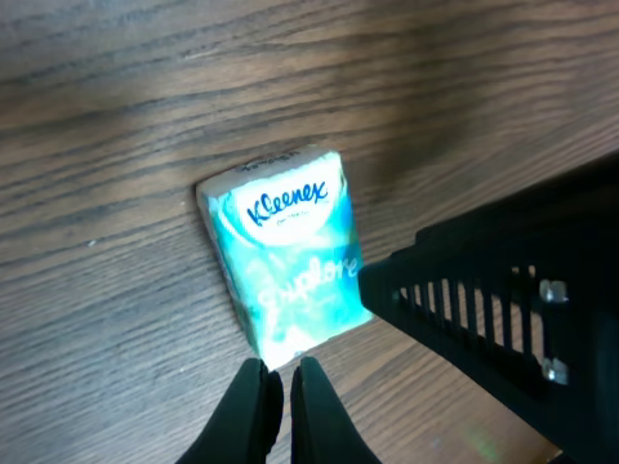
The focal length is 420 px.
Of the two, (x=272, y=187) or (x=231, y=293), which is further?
(x=231, y=293)

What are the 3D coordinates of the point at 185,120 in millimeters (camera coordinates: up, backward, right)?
(39, -143, -44)

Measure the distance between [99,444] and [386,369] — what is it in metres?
0.148

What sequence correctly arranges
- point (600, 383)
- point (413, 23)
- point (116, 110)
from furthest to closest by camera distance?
1. point (413, 23)
2. point (116, 110)
3. point (600, 383)

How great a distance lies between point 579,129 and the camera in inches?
9.98

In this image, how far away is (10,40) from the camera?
111mm

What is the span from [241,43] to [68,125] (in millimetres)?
64

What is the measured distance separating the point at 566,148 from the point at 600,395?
0.635 ft

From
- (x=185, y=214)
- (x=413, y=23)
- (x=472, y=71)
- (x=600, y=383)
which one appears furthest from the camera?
(x=472, y=71)

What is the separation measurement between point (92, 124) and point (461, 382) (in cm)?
25.6

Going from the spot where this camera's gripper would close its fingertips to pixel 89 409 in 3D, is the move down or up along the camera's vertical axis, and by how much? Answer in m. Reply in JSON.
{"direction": "down", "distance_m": 0.036}

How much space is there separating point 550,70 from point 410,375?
180mm

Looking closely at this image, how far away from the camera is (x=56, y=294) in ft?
0.453

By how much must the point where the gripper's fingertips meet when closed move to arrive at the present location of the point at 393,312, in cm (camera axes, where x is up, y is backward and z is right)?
(0.6, -5.0, 3.8)

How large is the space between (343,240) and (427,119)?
78 millimetres

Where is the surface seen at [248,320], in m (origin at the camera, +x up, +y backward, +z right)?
(-0.033, -0.154, -0.023)

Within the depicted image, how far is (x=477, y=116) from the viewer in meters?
0.212

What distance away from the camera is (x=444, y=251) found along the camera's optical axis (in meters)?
0.123

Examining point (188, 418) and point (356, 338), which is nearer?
point (188, 418)

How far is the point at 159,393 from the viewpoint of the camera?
0.170 m

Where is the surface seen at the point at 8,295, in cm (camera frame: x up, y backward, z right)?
(-2.1, -13.0, -10.1)

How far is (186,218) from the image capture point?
15.4cm

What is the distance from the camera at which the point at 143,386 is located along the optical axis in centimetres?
16.6

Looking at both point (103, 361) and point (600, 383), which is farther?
point (103, 361)

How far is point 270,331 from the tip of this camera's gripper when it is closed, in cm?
6.0

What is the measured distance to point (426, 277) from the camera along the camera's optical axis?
131mm

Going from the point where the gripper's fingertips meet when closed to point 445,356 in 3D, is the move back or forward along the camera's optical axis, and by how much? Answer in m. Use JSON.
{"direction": "forward", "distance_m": 0.040}
